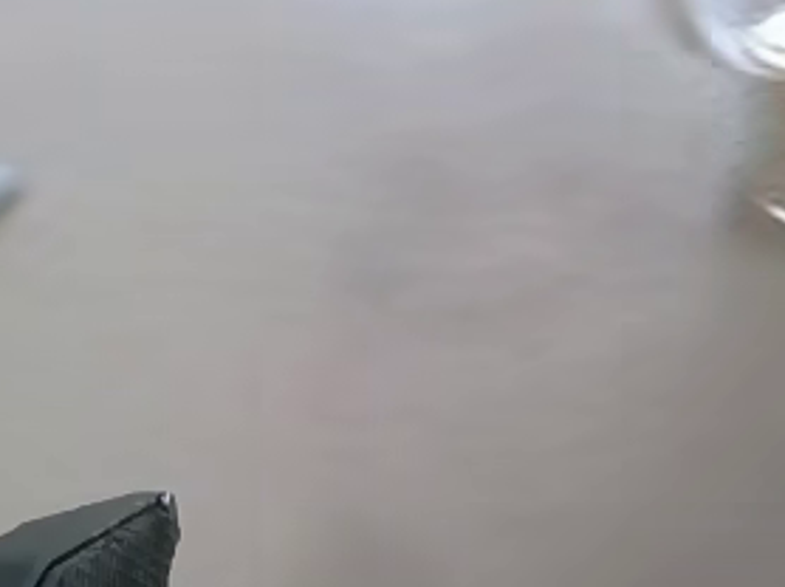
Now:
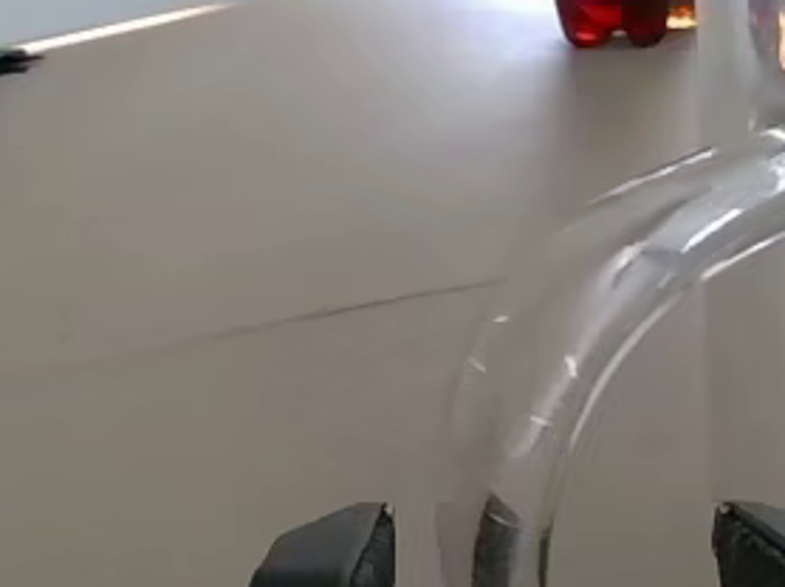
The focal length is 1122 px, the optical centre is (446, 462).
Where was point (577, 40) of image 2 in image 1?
out of view
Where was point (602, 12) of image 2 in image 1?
out of view
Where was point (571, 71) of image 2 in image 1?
out of view
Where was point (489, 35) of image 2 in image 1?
out of view
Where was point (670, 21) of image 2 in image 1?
out of view
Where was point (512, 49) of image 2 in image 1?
out of view
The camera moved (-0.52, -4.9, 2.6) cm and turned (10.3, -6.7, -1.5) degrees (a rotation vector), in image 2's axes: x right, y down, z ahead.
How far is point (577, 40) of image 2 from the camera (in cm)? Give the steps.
Same point in image 1: out of view, so can't triangulate
Depth by eye ~ 39.9 cm
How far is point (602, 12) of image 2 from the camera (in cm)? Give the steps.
Same point in image 1: out of view, so can't triangulate
Depth by eye ~ 39.7 cm
